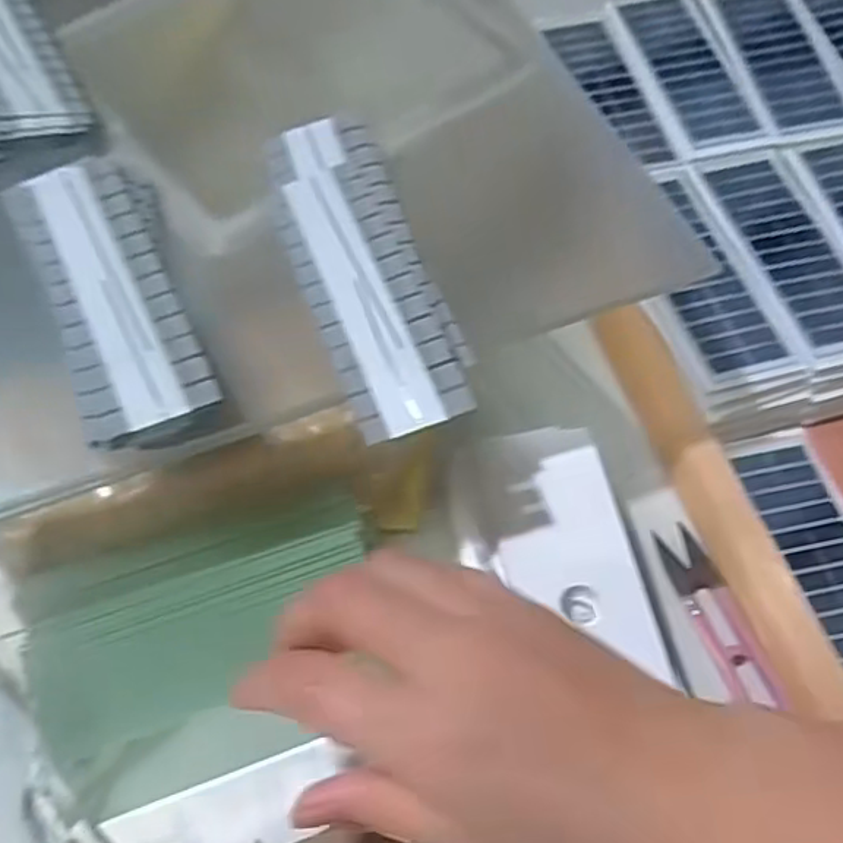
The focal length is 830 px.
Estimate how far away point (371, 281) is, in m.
0.301
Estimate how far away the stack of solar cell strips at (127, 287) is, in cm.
29.6
